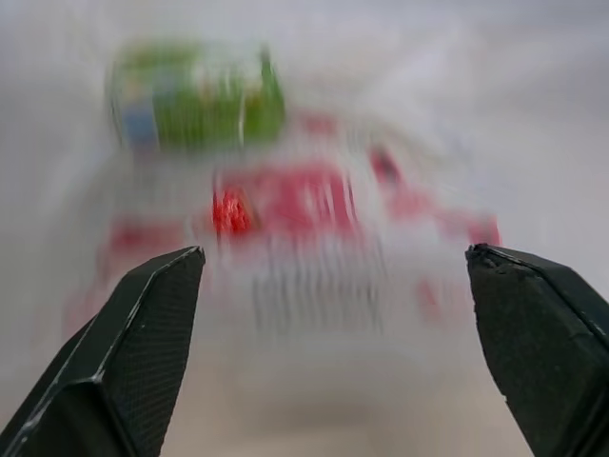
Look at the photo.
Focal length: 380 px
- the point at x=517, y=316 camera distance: 7.6 cm
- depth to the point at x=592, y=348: 5.9 cm
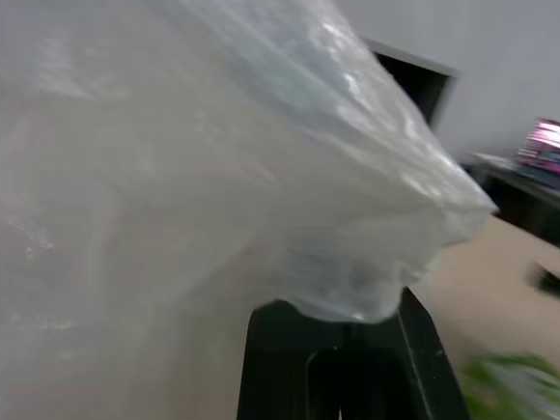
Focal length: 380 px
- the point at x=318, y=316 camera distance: 7.2 cm
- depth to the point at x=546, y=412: 22.4 cm
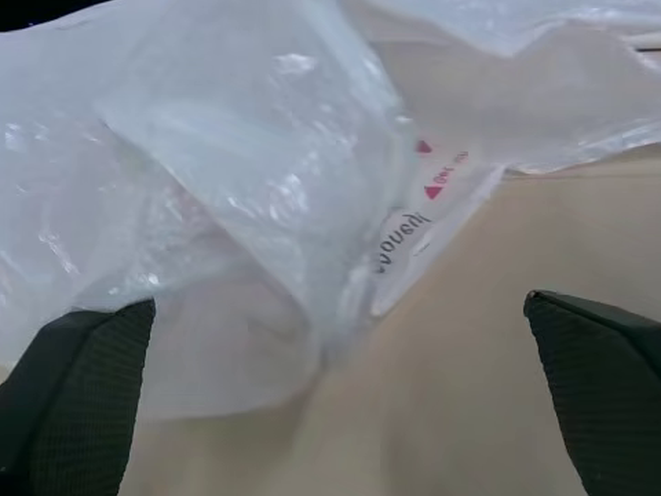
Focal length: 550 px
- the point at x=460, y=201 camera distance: 27.4 cm
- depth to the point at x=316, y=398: 17.0 cm
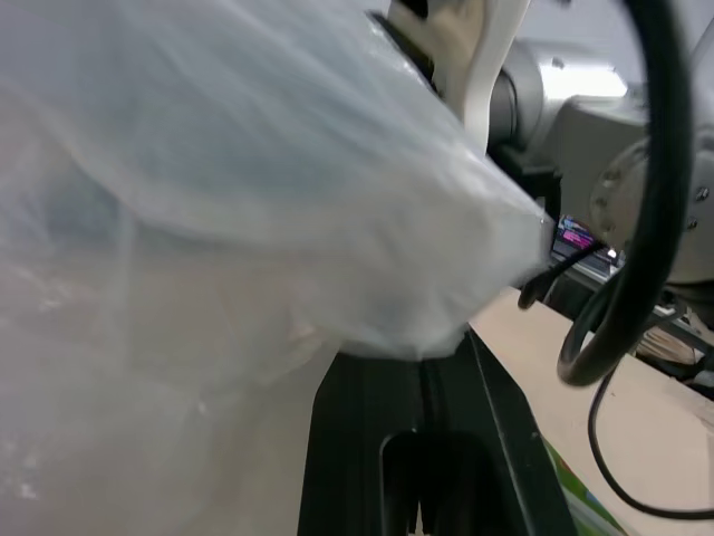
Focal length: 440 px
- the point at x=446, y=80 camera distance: 11.8 cm
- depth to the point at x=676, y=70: 7.0 cm
